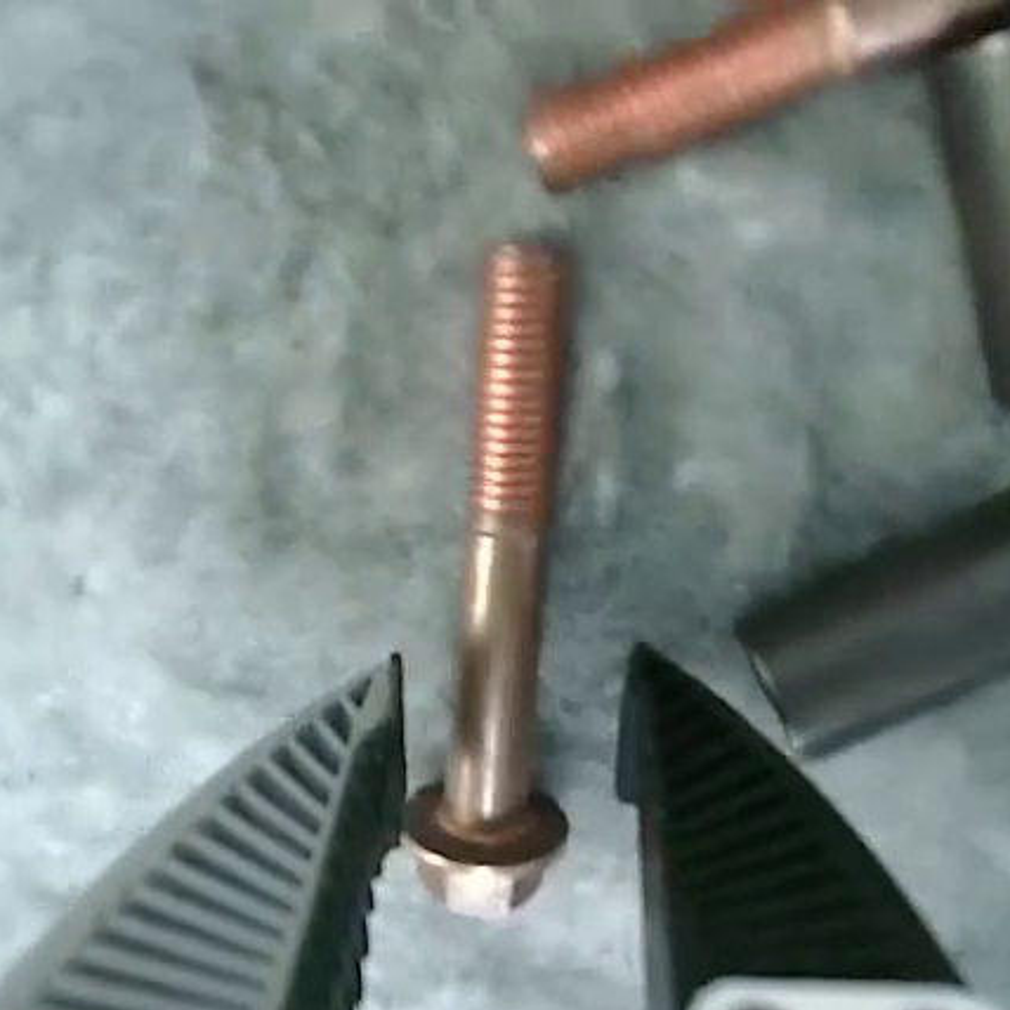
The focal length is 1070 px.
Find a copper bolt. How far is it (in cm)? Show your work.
Position in the image: (503, 543)
Edges: (475, 913), (566, 258)
Span in pixels = √((566 − 475)² + (913 − 258)²) = 661 px
True span ≈ 7.7 cm
Distance from the camera = focal length × true span / span in pixels = 1070 × 7.7 / 661 = 12.5 cm
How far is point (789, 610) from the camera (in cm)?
12.1
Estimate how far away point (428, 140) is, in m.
0.109
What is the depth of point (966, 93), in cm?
10.0
